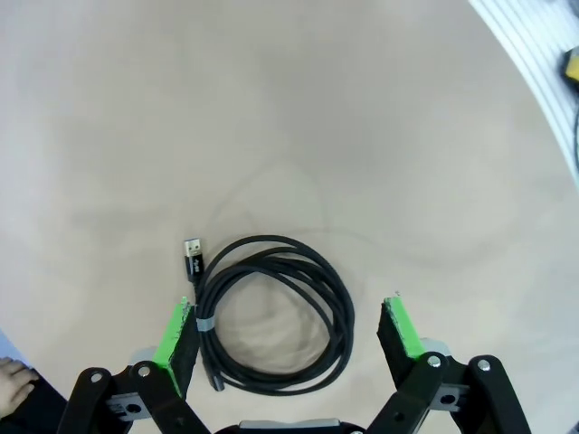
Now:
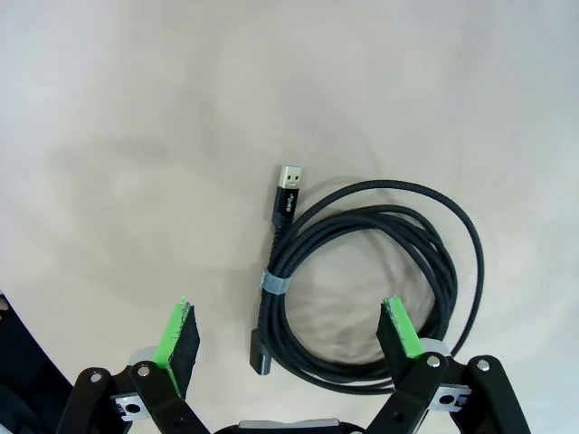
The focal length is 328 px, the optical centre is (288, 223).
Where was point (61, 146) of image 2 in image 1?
[45, 253]
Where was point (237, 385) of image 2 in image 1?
[209, 402]
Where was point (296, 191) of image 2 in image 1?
[199, 256]
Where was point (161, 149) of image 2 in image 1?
[108, 245]
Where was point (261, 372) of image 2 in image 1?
[217, 389]
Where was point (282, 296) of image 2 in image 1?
[210, 331]
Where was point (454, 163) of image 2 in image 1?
[320, 201]
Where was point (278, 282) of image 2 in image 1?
[202, 322]
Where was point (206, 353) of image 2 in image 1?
hidden
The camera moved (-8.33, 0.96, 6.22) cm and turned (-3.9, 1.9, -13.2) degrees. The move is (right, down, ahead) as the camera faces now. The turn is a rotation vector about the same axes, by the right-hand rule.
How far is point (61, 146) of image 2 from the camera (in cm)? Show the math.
In image 1: (45, 253)
Lens distortion: too large to triangulate
Depth by eye ~ 17.4 cm
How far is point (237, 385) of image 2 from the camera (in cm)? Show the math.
In image 1: (209, 402)
Lens distortion: too large to triangulate
Depth by eye ~ 22.6 cm
